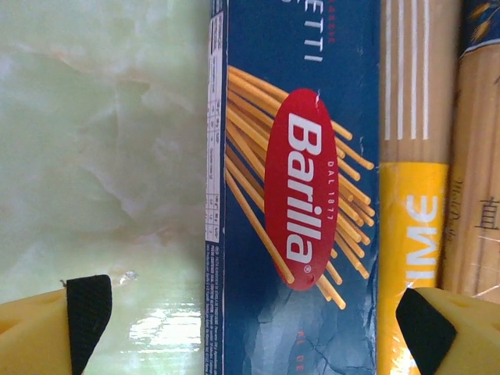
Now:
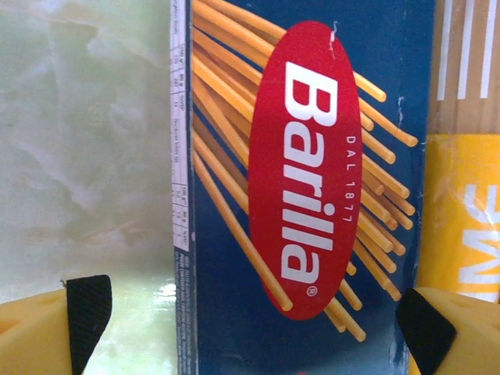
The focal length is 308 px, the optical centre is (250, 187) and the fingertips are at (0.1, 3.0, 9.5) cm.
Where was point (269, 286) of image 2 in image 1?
[278, 265]
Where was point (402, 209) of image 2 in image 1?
[366, 212]
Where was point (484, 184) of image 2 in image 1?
[418, 195]
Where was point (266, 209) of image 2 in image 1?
[276, 209]
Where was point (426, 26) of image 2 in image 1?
[374, 93]
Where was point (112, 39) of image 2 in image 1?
[160, 92]
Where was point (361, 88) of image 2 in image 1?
[336, 131]
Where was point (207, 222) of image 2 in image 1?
[234, 219]
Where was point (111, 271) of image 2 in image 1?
[148, 265]
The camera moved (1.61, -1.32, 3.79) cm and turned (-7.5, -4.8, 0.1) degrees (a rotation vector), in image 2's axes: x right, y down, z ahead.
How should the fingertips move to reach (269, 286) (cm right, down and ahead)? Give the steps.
Match in image 1: (278, 265)
Lens distortion: small
Corrected for the turn = (278, 265) rotated by (7.5, 4.8, -0.1) degrees = (303, 224)
Disparity in y = 224 - 286 = -62 px
Pixels from centre = 224 - 187 = 37 px
Depth = (focal length × move down - pixels from centre × move ahead) / disparity = (308 × (-1.32) - 37 × 3.79) / (-62) = (-406.56 - 140.23) / (-62) = -546.79 / (-62) = 8.8 cm
Right of the camera = (x - centre x) × depth / focal length = (269 - 250) × 8.8 / 308 = 0.5 cm
Down from the camera = (y - centre y) × depth / focal length = (286 - 187) × 8.8 / 308 = 2.8 cm
From the fingertips = (right, down, depth) - fingertips = (0.5, 2.8, 8.8) - (0.1, 3.0, 9.5) = (0.4, -0.2, -0.7) cm
If I closed now, would that point be between the fingertips? yes
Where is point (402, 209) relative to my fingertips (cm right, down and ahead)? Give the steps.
Match in image 1: (366, 212)
Lens distortion: small
Corrected for the turn = (366, 212) rotated by (7.5, 4.8, -0.1) degrees = (396, 172)
Disparity in y = 172 - 209 = -37 px
Pixels from centre = 172 - 187 = -15 px
Depth = (focal length × move down - pixels from centre × move ahead) / disparity = (308 × (-1.32) - (-15) × 3.79) / (-37) = (-406.56 - (-56.85)) / (-37) = -349.71 / (-37) = 9.5 cm
Right of the camera = (x - centre x) × depth / focal length = (402 - 250) × 9.5 / 308 = 4.7 cm
Down from the camera = (y - centre y) × depth / focal length = (209 - 187) × 9.5 / 308 = 0.7 cm
From the fingertips = (right, down, depth) - fingertips = (4.7, 0.7, 9.5) - (0.1, 3.0, 9.5) = (4.6, -2.3, 0.0) cm
If I closed now, would that point be between the fingertips? no
